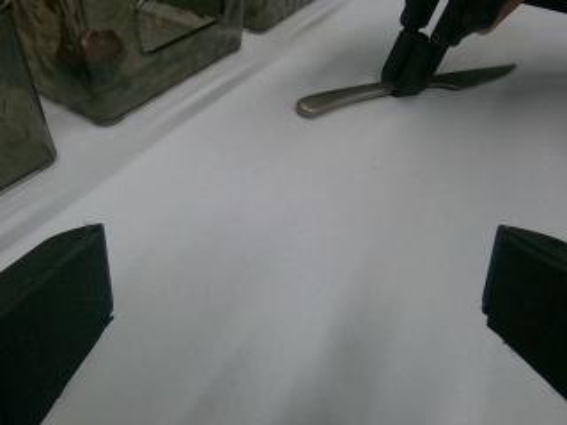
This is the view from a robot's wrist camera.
Tell me how far into the scene point (206, 73) sits, measured from the camera. Round it. Answer: Maybe 28 centimeters.
In terms of distance from the camera, does point (461, 181) exceed point (238, 323)? Yes or no? Answer: yes
Which of point (78, 266) or point (27, 121) is the shorter distance from the camera? Answer: Point (78, 266), it seems.
Which sits in front relative to the camera, point (31, 399) or point (514, 356)? Answer: It's point (31, 399).
Straight-line distance, point (78, 266) to point (238, 323)? Round it. Answer: Looks like 9 centimeters.
